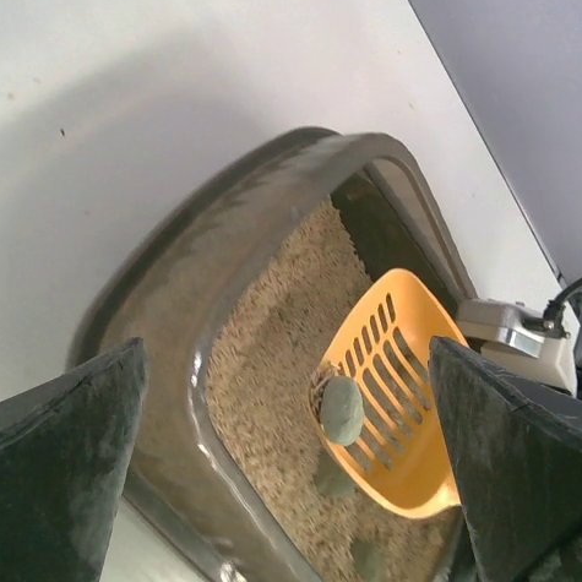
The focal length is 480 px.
- Is the litter box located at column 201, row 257 left or right of the robot hand?
- The litter box? left.
- Should you shift left or right to be lined up with the yellow slotted scoop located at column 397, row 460?
- That's right.
- how much further forward from the fingertips to the litter box
- 6.5 cm.
- How far does the hand need to go straight ahead to be even with the yellow slotted scoop?
- Roughly 1.0 cm ahead of the tips.
